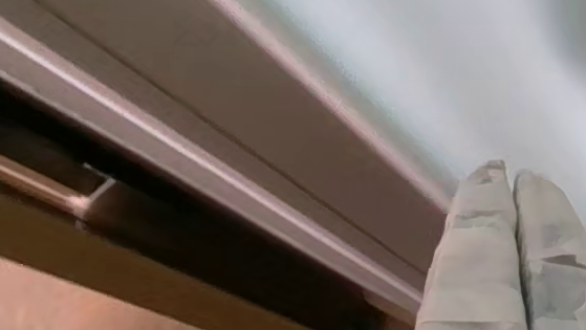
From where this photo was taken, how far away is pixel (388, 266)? 68.9 cm
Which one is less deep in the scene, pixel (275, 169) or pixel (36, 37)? pixel (36, 37)
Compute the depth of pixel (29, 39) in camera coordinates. 43.6 cm
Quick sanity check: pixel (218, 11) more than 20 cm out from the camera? yes
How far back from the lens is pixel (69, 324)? 136.7 cm
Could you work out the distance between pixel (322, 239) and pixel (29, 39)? 33.6 cm
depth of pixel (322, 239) 68.3 cm
